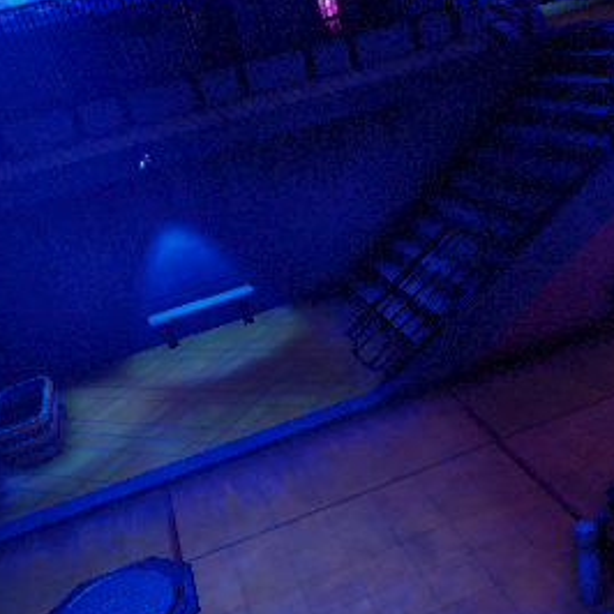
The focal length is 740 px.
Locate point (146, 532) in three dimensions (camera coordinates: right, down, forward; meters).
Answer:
(-2.39, 3.43, 11.09)

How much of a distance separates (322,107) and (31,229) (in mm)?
6752

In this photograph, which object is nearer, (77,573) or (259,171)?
(77,573)

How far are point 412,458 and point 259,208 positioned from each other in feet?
28.4

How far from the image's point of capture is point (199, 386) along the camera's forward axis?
15423 mm

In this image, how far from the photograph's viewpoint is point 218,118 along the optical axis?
681 inches

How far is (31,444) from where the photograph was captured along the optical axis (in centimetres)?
1380

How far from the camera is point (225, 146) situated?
17.4 metres

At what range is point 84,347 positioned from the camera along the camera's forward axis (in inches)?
704

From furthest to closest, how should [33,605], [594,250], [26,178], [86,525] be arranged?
[26,178] → [594,250] → [86,525] → [33,605]

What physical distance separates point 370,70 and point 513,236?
18.6 ft

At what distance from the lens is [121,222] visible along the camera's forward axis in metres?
17.4

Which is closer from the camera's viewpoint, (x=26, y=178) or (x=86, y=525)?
(x=86, y=525)

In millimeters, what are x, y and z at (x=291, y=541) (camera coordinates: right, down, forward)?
(-201, 3241, 9873)

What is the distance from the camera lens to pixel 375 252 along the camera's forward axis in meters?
18.9

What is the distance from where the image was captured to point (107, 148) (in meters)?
17.0

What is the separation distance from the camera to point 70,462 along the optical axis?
13.7 metres

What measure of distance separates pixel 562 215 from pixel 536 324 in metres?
1.90

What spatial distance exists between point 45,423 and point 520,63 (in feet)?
43.7

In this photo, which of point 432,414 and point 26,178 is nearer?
point 432,414

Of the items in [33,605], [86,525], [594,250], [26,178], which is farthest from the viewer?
[26,178]

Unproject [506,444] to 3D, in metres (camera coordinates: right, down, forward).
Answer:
(3.01, 2.06, 10.64)

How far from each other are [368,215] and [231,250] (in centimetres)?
338
